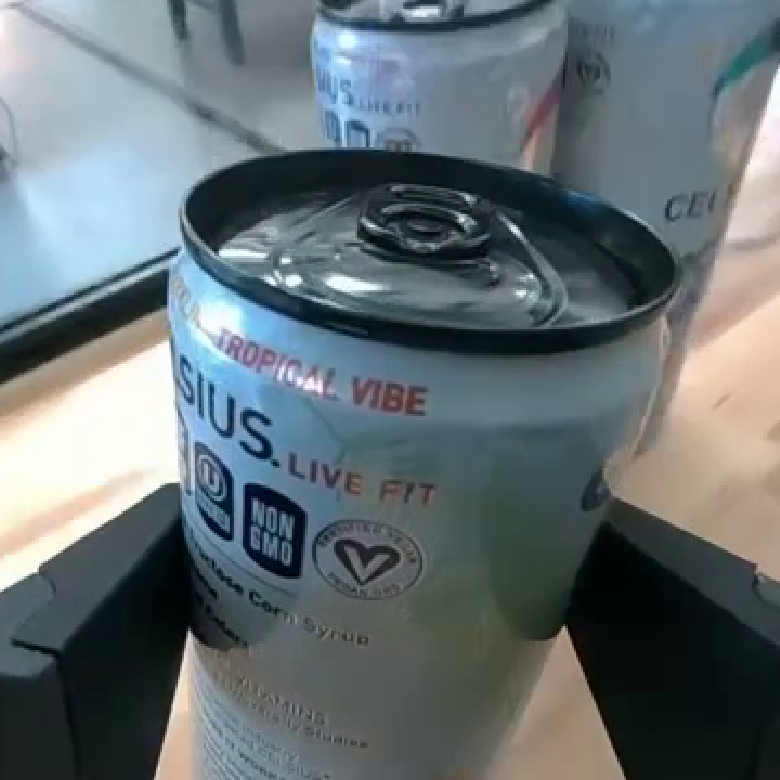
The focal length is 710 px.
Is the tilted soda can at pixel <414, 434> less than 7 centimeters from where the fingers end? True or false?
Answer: True.
